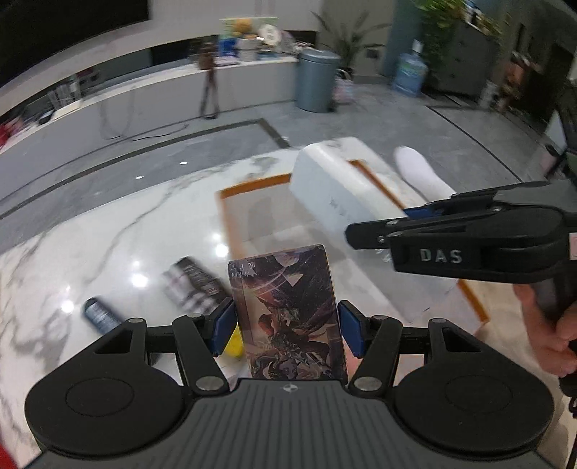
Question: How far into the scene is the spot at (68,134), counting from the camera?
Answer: Its depth is about 42.4 in.

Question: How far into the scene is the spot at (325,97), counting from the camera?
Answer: Its depth is about 61.1 in.

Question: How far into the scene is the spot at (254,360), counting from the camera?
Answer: Its depth is about 4.7 in.

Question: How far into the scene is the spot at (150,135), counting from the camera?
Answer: Its depth is about 53.8 in.

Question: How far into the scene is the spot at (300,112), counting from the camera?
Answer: Its depth is about 63.5 in.

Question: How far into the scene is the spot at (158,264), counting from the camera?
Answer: Its depth is about 14.8 in.

